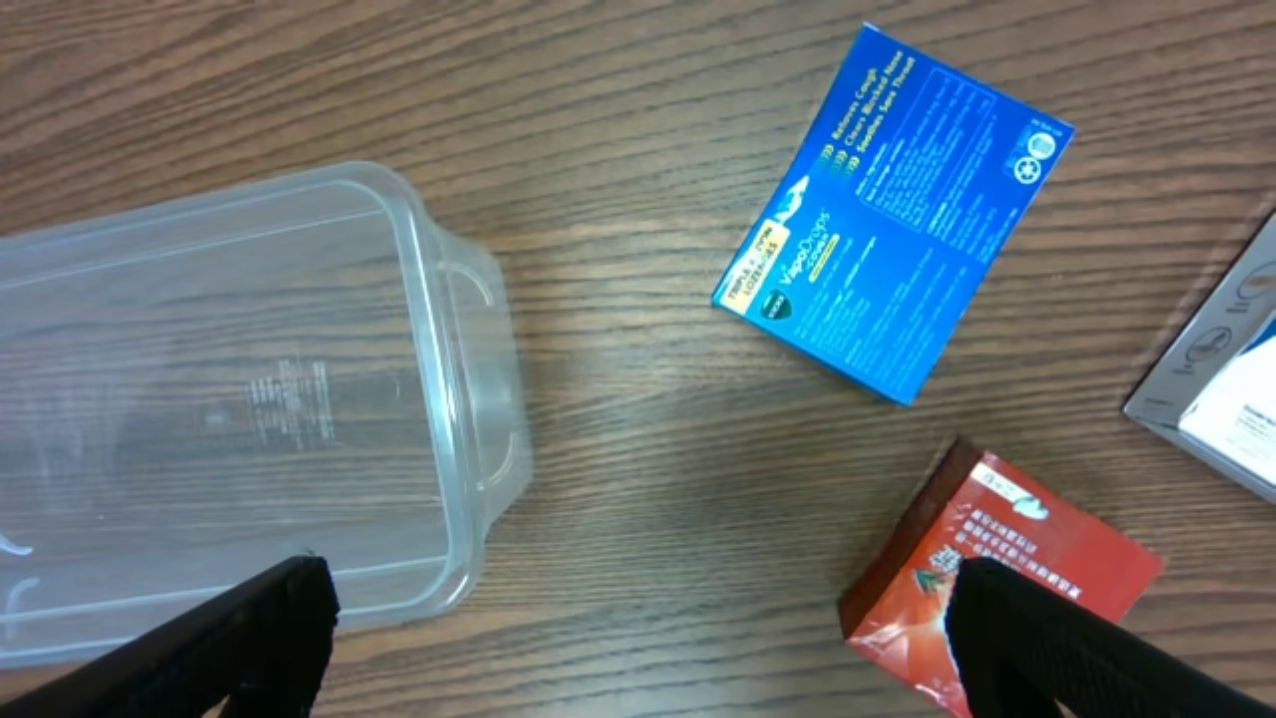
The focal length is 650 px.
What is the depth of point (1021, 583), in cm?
7.9
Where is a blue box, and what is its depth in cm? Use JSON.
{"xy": [928, 156], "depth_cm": 22.7}
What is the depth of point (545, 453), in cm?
28.2
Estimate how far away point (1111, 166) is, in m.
0.24
